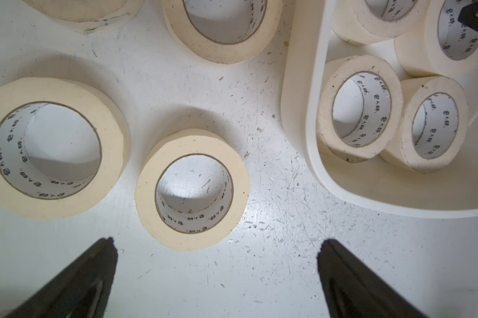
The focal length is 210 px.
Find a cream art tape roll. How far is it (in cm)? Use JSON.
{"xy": [38, 195], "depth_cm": 18.4}
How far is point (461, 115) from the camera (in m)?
0.275
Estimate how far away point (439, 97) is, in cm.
27.5
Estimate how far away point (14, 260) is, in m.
0.218
